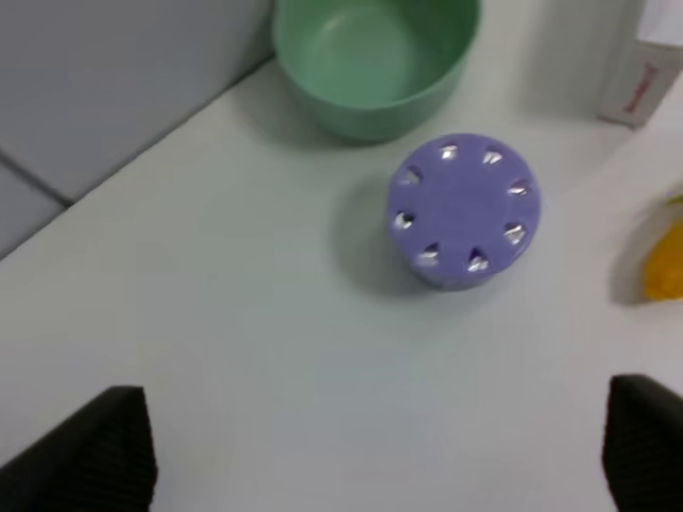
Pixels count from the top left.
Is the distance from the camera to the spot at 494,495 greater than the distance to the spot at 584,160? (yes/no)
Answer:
No.
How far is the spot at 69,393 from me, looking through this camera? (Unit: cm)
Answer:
34.2 centimeters.
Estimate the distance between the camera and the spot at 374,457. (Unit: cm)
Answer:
32.2 centimeters.
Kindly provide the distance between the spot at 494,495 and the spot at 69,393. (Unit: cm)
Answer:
22.1 centimeters.
